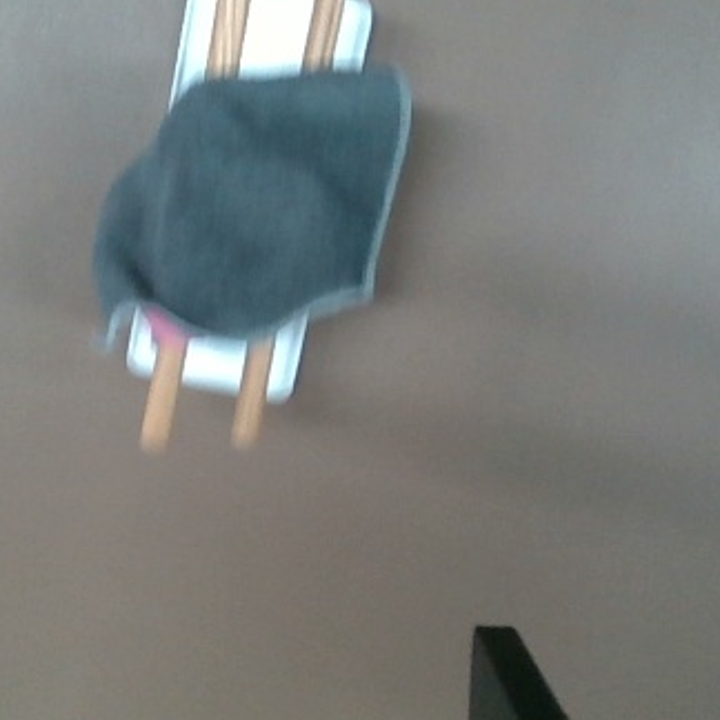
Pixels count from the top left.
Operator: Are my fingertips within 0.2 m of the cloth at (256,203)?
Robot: no
